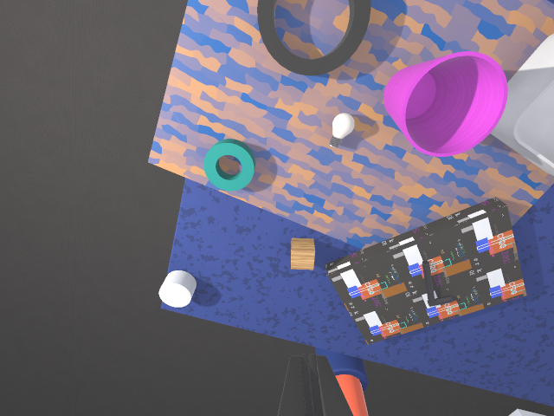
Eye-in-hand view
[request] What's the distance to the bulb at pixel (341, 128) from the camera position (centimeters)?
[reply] 32.5 cm
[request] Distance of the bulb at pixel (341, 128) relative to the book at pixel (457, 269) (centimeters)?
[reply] 26.2 cm
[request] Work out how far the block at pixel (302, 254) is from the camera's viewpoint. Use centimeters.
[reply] 39.5 cm
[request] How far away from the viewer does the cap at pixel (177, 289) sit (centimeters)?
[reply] 43.4 cm
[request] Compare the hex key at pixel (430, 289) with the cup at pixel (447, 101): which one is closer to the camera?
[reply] The cup
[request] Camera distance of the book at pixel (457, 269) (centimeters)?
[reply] 40.8 cm
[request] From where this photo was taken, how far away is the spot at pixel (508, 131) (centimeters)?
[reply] 29.8 cm
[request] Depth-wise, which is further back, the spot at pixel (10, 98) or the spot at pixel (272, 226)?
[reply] The spot at pixel (10, 98)
